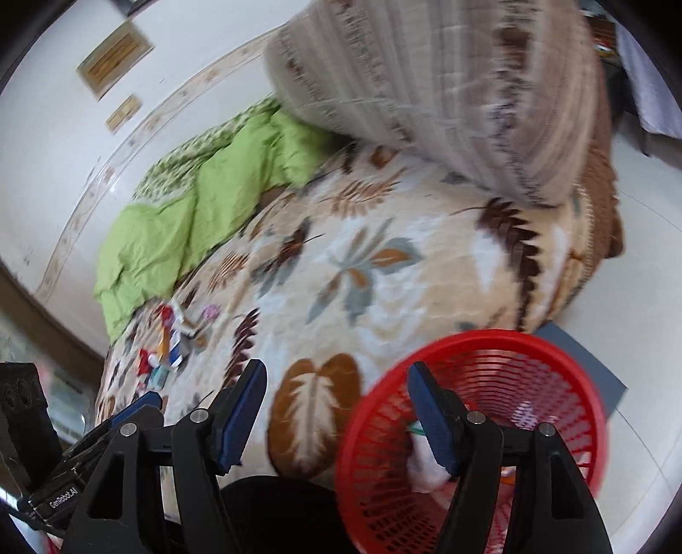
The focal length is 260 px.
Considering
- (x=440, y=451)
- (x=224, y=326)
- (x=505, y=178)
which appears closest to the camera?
(x=440, y=451)

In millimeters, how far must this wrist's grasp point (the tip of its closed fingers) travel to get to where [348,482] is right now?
117

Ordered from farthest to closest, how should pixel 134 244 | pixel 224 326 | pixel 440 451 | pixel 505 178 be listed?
pixel 134 244
pixel 224 326
pixel 505 178
pixel 440 451

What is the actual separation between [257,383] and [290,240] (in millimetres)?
404

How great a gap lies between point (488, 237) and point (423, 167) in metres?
0.230

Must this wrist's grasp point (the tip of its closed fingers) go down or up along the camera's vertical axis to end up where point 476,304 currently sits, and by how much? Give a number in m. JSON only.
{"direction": "up", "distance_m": 0.026}

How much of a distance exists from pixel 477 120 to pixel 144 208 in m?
0.956

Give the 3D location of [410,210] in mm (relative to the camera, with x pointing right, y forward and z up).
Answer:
(105, 345, 117)

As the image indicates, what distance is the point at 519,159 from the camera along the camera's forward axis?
173 millimetres

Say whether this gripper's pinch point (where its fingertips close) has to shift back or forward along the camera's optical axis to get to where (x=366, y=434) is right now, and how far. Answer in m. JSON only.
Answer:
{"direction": "forward", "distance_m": 0.067}

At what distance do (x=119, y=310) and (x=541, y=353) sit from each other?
109.9 centimetres

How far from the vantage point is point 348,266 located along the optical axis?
0.342 meters

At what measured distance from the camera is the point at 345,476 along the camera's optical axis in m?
0.169

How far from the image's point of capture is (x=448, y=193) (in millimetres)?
326

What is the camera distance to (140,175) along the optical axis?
0.786 metres

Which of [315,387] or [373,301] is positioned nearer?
[315,387]

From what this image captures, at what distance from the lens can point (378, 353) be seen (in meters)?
0.244

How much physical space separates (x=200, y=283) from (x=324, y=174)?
0.426 meters

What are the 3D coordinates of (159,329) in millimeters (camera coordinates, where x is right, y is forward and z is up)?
(-473, 580, -95)

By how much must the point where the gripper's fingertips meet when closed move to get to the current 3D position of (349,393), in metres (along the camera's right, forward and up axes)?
(0.011, 0.106, -0.059)

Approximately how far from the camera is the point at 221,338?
0.398 meters

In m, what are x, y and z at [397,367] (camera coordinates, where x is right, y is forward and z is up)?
(0.051, 0.209, -0.062)

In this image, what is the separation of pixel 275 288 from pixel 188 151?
0.747m

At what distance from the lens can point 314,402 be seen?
0.801 feet

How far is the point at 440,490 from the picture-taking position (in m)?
0.189

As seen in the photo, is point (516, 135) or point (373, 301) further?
point (373, 301)

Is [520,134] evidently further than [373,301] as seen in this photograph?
No
